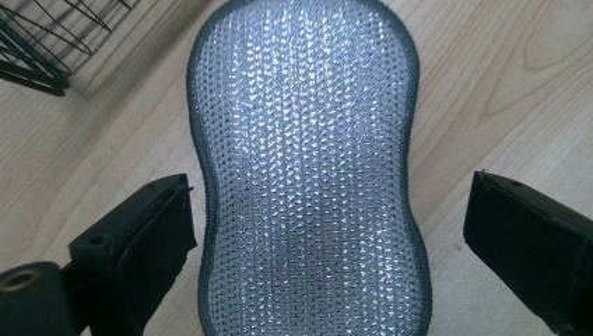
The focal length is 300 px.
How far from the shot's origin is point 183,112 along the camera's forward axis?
144 millimetres

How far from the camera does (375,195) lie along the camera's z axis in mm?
122

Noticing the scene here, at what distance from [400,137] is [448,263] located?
0.065 meters

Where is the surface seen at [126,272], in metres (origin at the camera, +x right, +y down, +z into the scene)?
(-0.034, 0.021, 0.060)

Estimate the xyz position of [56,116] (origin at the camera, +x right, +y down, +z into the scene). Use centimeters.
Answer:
(-11.6, -2.5, 14.6)

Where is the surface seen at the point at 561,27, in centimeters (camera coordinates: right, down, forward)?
(12.0, -6.4, 13.6)

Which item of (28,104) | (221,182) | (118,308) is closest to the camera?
(118,308)

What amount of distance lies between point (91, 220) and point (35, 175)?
0.115ft

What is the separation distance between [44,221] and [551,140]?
24.3cm

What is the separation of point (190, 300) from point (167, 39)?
12.5cm

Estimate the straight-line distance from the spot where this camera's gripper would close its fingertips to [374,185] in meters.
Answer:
0.023

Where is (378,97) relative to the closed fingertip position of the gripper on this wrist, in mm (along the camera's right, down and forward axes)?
(23, -36, 9)

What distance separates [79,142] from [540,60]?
0.220 m

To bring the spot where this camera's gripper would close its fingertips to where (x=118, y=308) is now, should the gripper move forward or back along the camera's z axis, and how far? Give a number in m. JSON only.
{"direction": "back", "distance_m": 0.054}

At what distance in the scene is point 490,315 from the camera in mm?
139

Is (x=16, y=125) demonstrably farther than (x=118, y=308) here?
Yes

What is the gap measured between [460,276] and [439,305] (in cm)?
1.7

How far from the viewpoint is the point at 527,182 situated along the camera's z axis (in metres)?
0.138

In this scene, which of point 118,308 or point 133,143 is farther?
point 133,143

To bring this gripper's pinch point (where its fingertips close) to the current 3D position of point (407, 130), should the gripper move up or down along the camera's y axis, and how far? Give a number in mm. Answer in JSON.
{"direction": "up", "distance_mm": 23}

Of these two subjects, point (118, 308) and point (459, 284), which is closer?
point (118, 308)

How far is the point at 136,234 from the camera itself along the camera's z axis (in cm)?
6.4

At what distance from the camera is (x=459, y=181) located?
139 mm

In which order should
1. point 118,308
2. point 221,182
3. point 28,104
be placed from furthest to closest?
point 28,104
point 221,182
point 118,308

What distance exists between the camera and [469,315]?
0.140 m

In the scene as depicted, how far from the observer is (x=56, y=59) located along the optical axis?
138 millimetres

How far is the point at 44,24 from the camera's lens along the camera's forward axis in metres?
0.142
